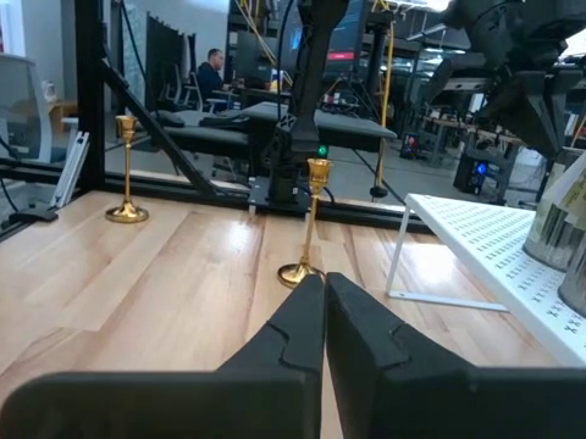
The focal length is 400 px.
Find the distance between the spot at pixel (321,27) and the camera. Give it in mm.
I'd estimate 645 millimetres.
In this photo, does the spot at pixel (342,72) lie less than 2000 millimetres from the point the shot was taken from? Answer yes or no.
yes
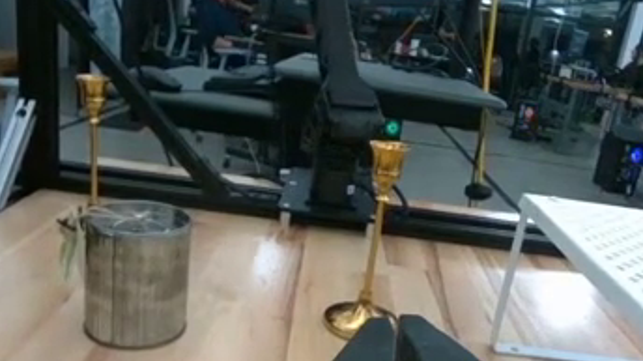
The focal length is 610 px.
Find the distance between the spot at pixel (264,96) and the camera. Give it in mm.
I'd estimate 1265 millimetres.
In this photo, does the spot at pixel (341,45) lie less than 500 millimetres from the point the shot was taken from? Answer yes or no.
no
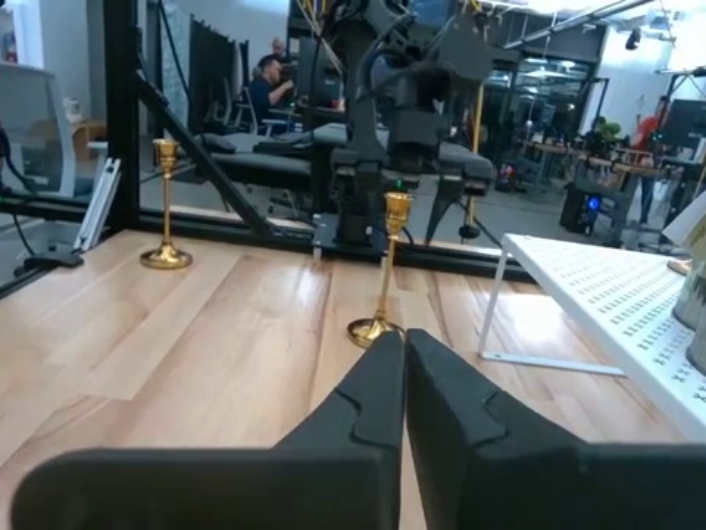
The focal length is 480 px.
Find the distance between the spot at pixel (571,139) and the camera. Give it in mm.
I'd estimate 4541 millimetres.
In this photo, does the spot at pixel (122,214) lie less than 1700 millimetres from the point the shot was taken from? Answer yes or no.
yes
